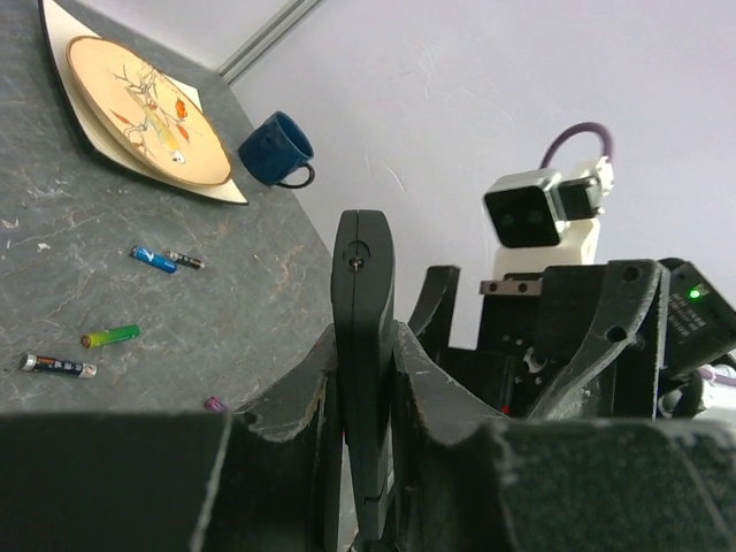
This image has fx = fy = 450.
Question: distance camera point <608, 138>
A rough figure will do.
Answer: 69 cm.

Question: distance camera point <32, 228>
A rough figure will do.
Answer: 33 cm.

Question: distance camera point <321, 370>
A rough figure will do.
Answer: 10 cm.

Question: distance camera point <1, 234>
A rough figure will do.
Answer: 31 cm.

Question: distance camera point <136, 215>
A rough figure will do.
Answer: 43 cm.

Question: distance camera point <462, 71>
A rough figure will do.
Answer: 75 cm.

